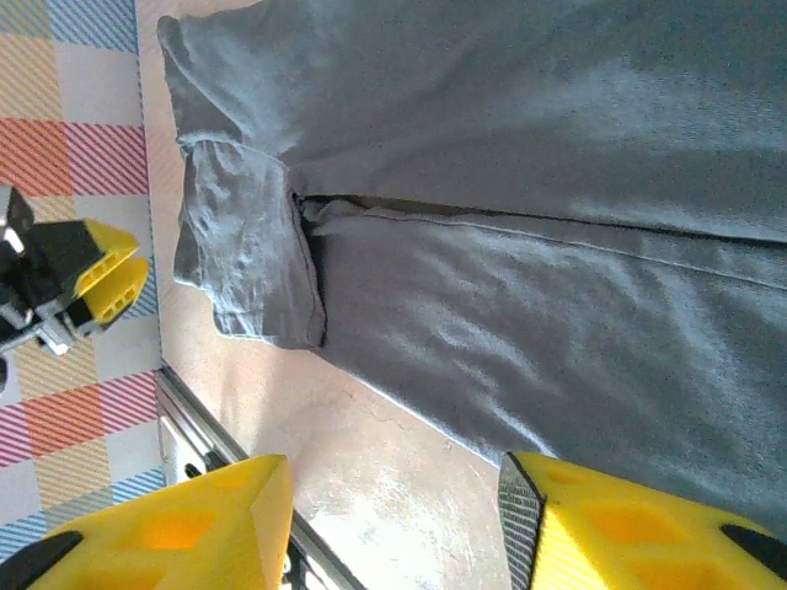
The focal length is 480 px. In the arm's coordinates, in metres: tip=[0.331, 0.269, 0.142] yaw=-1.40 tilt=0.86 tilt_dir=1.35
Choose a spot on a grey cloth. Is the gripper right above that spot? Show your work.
Grey cloth: pixel (605, 334)
Spot straight below the gripper: (647, 350)
Offset right in the image ≈ -0.016 m
Offset up in the image ≈ 0.003 m
Image right, in the arm's axes = (cos(yaw), sin(yaw)) = (cos(-1.40), sin(-1.40)) = (0.170, -0.985)
Image up, in the arm's axes = (-sin(yaw), cos(yaw)) = (0.985, 0.170)
Move = offset right * image right + offset up * image up = -0.016 * (0.170, -0.985) + 0.003 * (0.985, 0.170) = (0.000, 0.016) m
New position = tip + move = (0.331, 0.269) + (0.000, 0.016) = (0.331, 0.285) m
Length of the move = sqrt(0.000^2 + 0.016^2) = 0.016 m
Lined up (within 0.02 m)? 0.016 < 0.02, so yes
